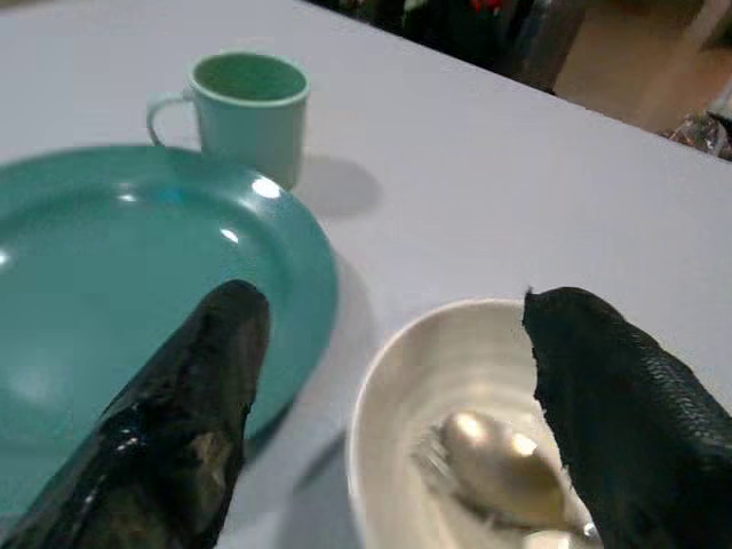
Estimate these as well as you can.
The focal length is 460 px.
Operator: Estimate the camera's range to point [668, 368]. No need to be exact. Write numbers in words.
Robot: seven centimetres
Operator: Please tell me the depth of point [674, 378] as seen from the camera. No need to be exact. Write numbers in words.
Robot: six centimetres
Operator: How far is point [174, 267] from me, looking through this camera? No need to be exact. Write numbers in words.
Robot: twenty-six centimetres
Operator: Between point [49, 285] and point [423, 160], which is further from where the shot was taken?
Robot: point [423, 160]
